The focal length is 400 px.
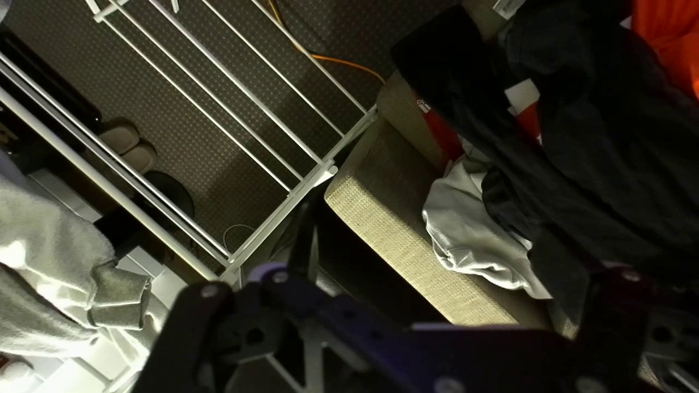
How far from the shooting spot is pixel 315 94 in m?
1.371

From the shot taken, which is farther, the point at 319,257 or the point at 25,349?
the point at 319,257

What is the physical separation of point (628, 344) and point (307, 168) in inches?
57.32

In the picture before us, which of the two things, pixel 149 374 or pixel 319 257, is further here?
pixel 319 257

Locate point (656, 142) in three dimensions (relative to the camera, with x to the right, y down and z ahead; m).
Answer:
(0.343, -0.062, 0.452)

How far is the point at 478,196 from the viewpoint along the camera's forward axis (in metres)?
0.740

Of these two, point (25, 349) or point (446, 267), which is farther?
point (446, 267)

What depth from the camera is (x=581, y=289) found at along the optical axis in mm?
128

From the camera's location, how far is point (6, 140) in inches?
53.59

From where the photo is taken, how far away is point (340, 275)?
2.899 feet

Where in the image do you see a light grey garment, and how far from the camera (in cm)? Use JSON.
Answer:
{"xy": [474, 228], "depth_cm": 72.7}

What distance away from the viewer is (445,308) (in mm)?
823

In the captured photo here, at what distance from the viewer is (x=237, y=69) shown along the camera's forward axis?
1.412 meters

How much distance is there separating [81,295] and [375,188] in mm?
481

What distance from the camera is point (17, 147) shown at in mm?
1388

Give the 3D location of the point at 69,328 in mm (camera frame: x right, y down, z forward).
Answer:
(-356, 166, 506)

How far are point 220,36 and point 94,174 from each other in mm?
1116

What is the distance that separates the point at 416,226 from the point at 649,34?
0.445 m
